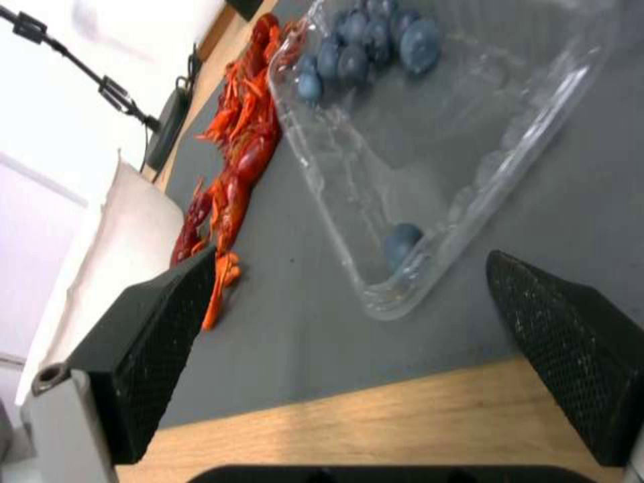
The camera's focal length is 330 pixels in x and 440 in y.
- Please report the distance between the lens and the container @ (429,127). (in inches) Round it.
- Maybe 7 in.
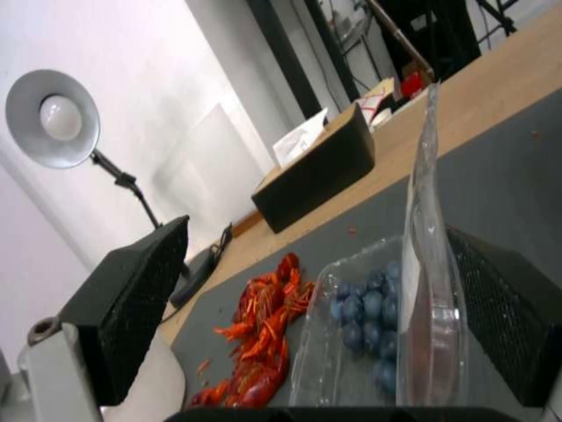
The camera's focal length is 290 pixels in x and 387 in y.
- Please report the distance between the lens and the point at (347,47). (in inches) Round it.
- Maybe 58 in.
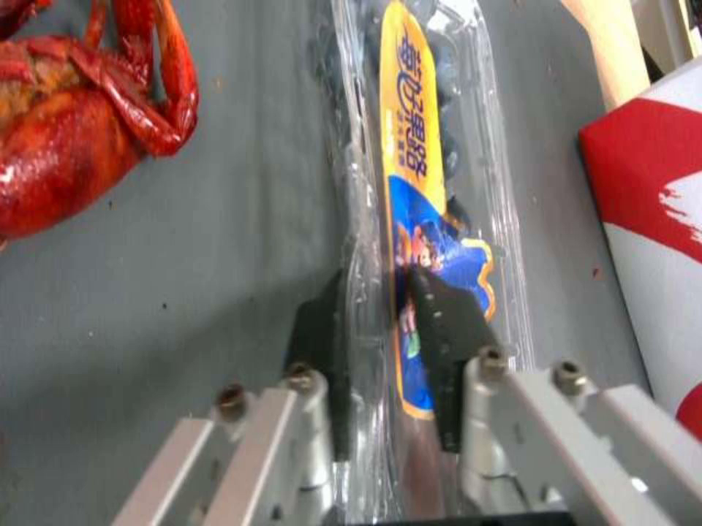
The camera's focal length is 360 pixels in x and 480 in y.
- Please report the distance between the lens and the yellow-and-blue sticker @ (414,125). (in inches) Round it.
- Maybe 6 in.
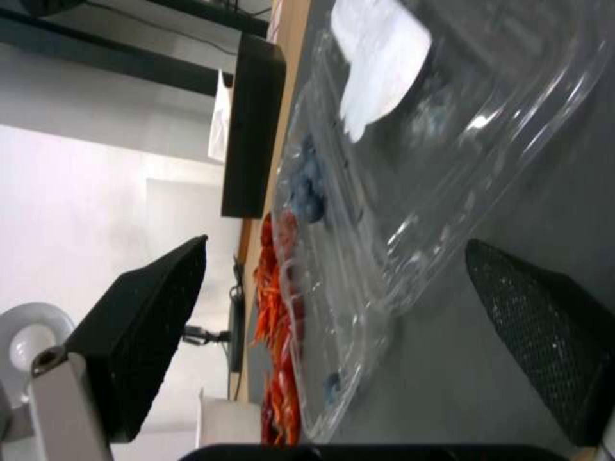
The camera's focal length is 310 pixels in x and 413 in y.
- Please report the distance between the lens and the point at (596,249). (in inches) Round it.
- Maybe 3 in.
